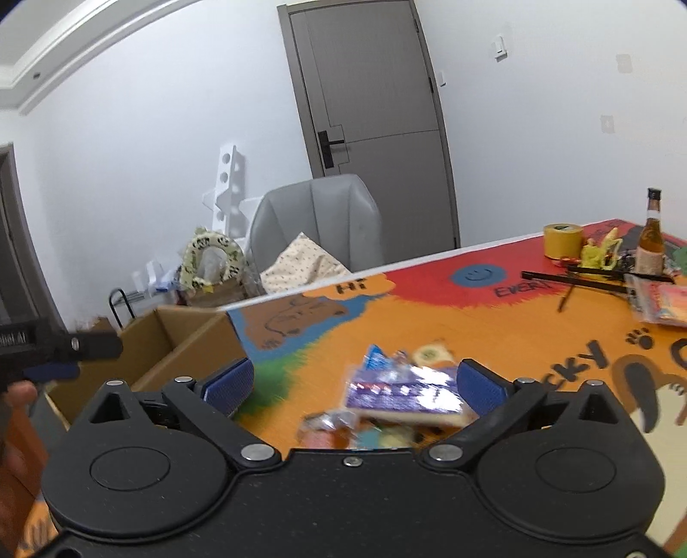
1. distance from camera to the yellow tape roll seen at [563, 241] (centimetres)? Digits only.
47.4
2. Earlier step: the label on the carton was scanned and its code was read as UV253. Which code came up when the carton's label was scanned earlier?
The code read from the carton's label was UV253.
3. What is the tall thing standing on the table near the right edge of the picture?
It is a brown glass bottle with a dark neck.
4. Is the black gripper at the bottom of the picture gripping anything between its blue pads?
No, its jaws are open and it doesn't appear to be holding anything.
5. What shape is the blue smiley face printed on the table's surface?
Roughly round
